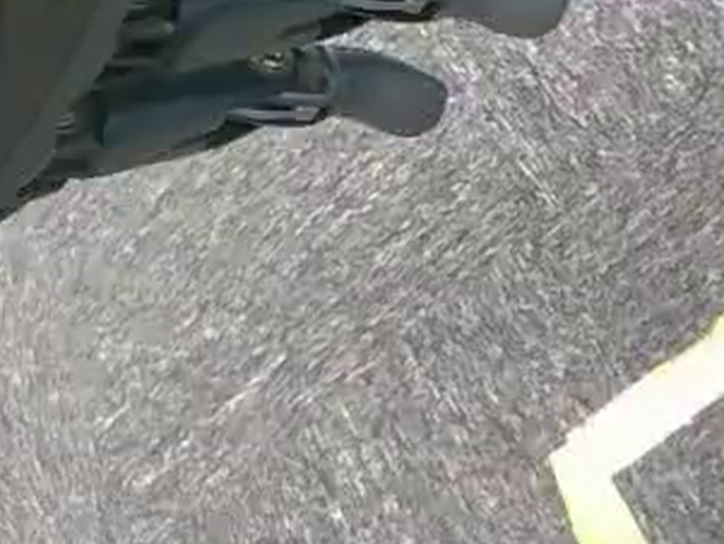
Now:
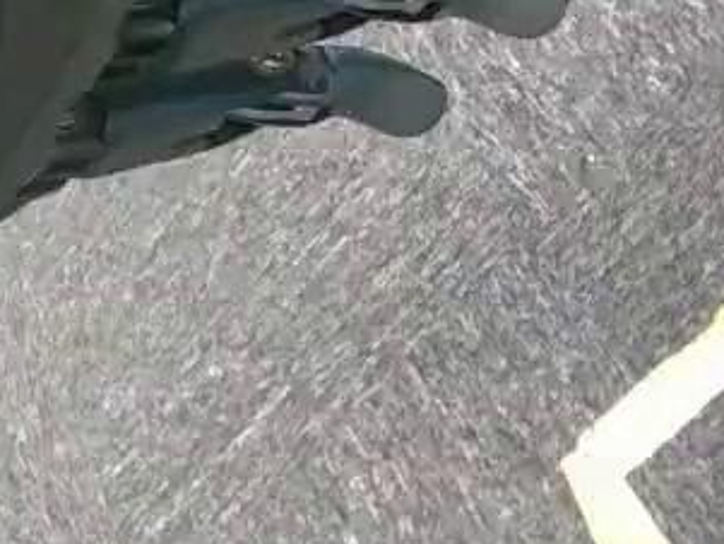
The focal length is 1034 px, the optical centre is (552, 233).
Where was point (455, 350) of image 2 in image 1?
[452, 334]
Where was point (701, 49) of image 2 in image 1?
[722, 51]
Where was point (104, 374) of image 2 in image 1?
[101, 325]
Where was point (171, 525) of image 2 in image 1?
[159, 483]
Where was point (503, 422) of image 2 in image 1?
[495, 410]
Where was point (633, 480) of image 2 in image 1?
[620, 481]
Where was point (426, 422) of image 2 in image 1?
[418, 403]
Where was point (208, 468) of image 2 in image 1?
[198, 429]
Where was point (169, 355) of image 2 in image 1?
[166, 312]
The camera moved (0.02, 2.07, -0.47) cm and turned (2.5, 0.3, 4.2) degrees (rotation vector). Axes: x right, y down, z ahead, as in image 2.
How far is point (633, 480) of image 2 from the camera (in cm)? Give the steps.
In image 1: (620, 481)
Lens distortion: small
Corrected for the turn = (620, 481) rotated by (-2.5, -0.3, -4.2) degrees = (635, 524)
Disparity in y = 524 - 480 = 44 px
Pixels from centre = 524 - 233 = 291 px
Depth = (focal length * move down - pixels from centre * move ahead) / disparity = (1034 * 2.07 - 291 * (-0.47)) / 44 = (2140.38 - (-136.77)) / 44 = 2277.15 / 44 = 51.8 cm
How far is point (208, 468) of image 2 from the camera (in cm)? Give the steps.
In image 1: (198, 429)
Lens distortion: small
Corrected for the turn = (198, 429) rotated by (-2.5, -0.3, -4.2) degrees = (206, 503)
Disparity in y = 503 - 468 = 35 px
Pixels from centre = 503 - 233 = 270 px
Depth = (focal length * move down - pixels from centre * move ahead) / disparity = (1034 * 2.07 - 270 * (-0.47)) / 35 = (2140.38 - (-126.9)) / 35 = 2267.28 / 35 = 64.8 cm
